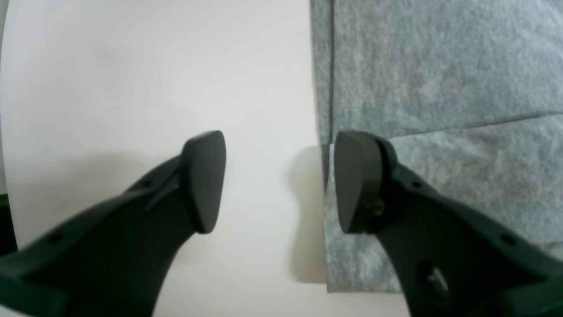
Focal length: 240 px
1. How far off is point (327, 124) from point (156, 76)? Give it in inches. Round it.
About 6 in
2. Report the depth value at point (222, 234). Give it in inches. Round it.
About 8 in
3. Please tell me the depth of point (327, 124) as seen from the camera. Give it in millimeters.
About 185 mm
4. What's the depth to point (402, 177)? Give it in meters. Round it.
About 0.08 m
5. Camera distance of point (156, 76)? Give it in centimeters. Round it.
About 21 cm
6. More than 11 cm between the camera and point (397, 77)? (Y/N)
Y
